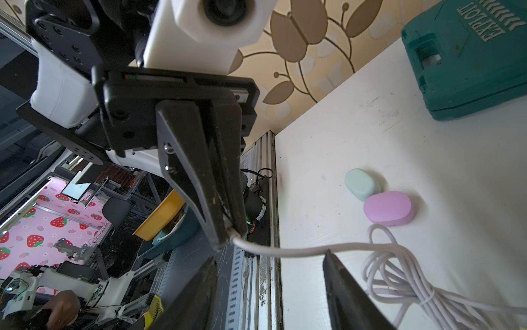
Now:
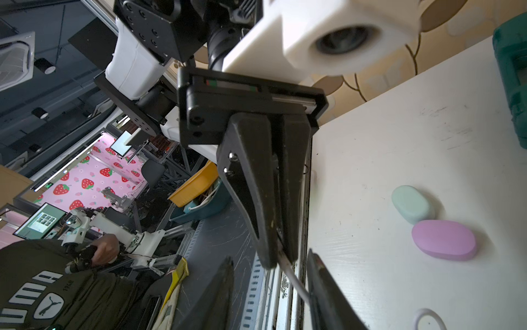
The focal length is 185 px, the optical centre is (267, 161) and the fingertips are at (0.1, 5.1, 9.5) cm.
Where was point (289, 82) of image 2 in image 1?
[217, 74]
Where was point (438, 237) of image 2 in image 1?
[384, 207]
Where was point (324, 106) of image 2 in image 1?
[256, 92]
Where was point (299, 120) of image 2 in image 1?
[228, 103]
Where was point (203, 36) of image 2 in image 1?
[132, 50]
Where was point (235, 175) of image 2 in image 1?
[179, 171]
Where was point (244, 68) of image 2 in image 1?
[164, 62]
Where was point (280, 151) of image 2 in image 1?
[213, 133]
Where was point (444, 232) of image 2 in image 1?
[388, 201]
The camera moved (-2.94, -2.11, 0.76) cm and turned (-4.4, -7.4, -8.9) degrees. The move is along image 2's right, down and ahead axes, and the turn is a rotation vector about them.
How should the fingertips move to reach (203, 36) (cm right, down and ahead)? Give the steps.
Same point in image 1: (132, 50)
Lens distortion: small
With the camera's turn undone = (132, 50) rotated by (4.4, 7.4, 8.9) degrees = (178, 22)
Shift in x = 178 - 203 = -25 px
Pixels from centre = 178 - 267 = -89 px
Depth = (focal length × move right - pixels from centre × move ahead) / shift = (185 × (-2.94) - (-89) × 0.76) / (-25) = (-543.9 - (-67.64)) / (-25) = -476.26 / (-25) = 19.1 cm
Right of the camera ≈ -6.7 cm
Down from the camera ≈ -12.1 cm
From the fingertips = (right, down, depth) - fingertips = (-6.7, -12.1, 19.1) - (0.1, 5.1, 9.5) = (-6.8, -17.2, 9.6) cm
Between the fingers? no
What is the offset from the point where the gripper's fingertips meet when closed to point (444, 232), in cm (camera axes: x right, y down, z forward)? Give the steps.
Same point in image 1: (388, 201)
Lens distortion: small
With the camera's turn undone = (388, 201) rotated by (4.4, 7.4, 8.9) degrees = (415, 211)
Shift in x = 415 - 444 = -29 px
Pixels from centre = 415 - 267 = 148 px
Depth = (focal length × move right - pixels from centre × move ahead) / shift = (185 × (-2.94) - 148 × 0.76) / (-29) = (-543.9 - 112.48) / (-29) = -656.38 / (-29) = 22.6 cm
Right of the camera ≈ 21.7 cm
Down from the camera ≈ 8.1 cm
From the fingertips = (right, down, depth) - fingertips = (21.7, 8.1, 22.6) - (0.1, 5.1, 9.5) = (21.6, 3.0, 13.1) cm
Between the fingers? no
